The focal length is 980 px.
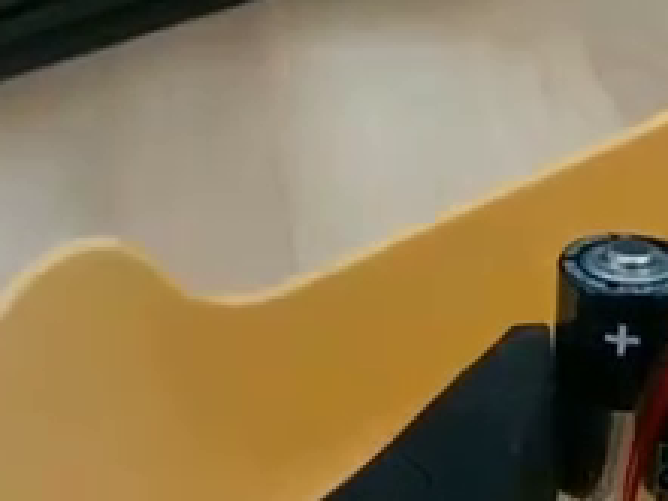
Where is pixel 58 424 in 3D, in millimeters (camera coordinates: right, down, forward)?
(-42, 28, 171)

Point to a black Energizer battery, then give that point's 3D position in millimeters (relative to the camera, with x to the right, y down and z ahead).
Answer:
(618, 436), at (28, 18, 94)

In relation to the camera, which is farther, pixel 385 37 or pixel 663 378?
pixel 385 37

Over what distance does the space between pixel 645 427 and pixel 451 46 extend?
218mm

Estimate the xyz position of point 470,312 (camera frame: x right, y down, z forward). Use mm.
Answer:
(29, 13, 204)

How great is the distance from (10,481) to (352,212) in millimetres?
126

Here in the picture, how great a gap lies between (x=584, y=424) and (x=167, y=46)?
27.0cm

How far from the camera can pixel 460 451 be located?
0.07 metres

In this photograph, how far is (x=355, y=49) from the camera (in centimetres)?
30.9

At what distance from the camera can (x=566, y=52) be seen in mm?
279

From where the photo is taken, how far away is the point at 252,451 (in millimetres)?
201

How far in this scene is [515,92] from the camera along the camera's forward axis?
0.902 ft

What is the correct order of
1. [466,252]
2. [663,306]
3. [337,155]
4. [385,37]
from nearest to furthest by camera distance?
[663,306], [466,252], [337,155], [385,37]

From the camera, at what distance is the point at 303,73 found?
1.016 feet

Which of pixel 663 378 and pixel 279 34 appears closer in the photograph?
pixel 663 378

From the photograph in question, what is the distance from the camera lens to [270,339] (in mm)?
194

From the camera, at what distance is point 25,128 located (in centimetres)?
33.4

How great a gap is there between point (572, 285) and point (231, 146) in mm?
215
